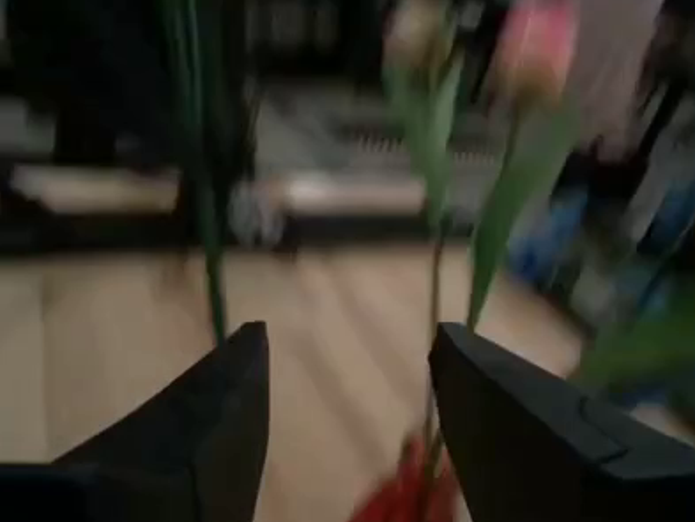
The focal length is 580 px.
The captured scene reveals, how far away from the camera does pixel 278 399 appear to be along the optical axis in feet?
1.46

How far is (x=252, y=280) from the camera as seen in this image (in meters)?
0.57

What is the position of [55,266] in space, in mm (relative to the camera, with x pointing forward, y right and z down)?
(507, -268, 5)

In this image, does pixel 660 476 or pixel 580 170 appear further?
pixel 580 170

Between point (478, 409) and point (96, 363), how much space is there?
0.40 metres

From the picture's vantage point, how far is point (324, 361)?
1.628 ft

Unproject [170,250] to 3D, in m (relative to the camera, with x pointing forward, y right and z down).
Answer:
(0.565, -0.178, -0.011)

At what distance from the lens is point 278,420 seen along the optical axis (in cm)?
42.7

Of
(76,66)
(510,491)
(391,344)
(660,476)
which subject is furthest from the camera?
(391,344)

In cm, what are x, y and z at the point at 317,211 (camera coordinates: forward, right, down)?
(71.3, -3.9, -6.2)

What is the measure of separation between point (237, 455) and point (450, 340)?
0.04m

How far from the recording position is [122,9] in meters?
0.17

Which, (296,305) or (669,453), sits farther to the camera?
(296,305)

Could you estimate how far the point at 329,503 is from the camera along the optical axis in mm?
379

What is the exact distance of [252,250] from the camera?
60.9 cm

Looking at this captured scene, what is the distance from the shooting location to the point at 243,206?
64.6 cm

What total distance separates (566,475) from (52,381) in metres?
0.41

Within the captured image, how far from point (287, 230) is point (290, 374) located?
215mm

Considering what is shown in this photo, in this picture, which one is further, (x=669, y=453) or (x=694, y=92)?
(x=694, y=92)

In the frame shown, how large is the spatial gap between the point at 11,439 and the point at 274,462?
17.1 centimetres

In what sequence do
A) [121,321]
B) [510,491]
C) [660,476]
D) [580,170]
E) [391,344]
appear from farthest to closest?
[580,170], [391,344], [121,321], [510,491], [660,476]

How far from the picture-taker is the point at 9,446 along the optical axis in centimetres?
34.6
